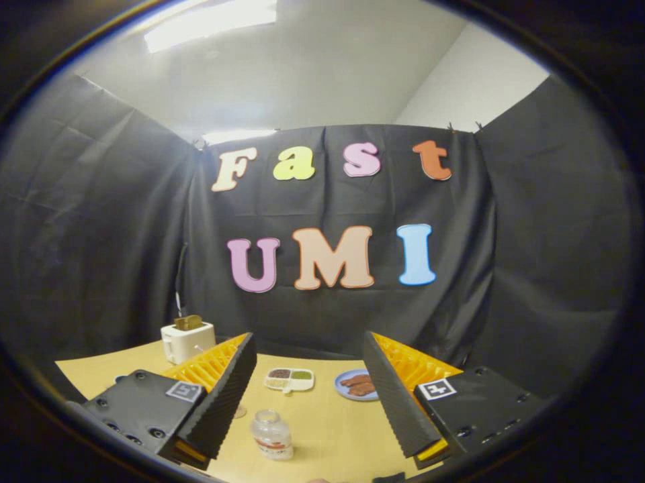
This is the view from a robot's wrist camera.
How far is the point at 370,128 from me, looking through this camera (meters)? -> 1.107 m
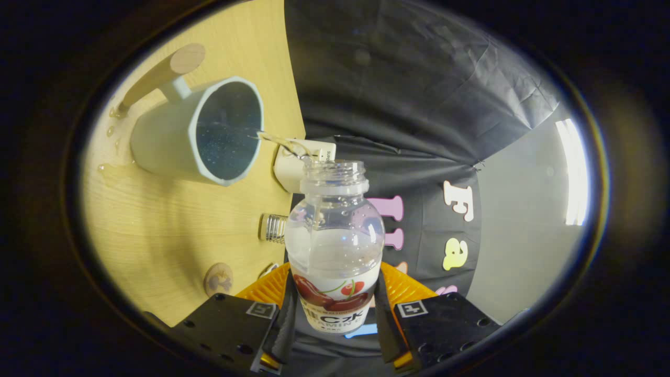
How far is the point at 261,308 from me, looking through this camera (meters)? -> 0.061 m
